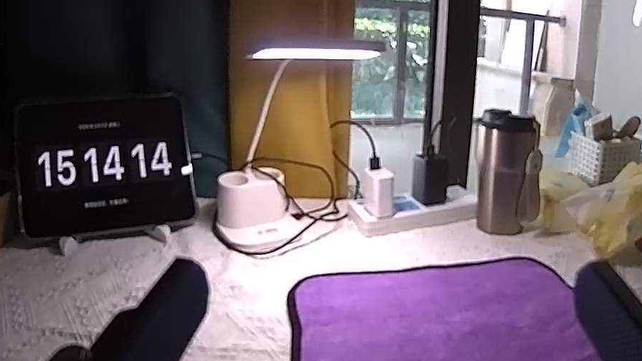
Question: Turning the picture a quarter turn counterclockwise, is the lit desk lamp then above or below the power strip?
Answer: below

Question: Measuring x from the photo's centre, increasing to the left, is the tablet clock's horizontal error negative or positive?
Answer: positive

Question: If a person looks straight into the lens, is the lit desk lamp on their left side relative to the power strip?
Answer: no

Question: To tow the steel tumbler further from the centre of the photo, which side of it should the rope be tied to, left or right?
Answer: right

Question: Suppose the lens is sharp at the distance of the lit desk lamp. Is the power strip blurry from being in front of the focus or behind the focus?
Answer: behind the focus

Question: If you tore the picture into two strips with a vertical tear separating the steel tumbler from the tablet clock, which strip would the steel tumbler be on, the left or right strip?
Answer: right

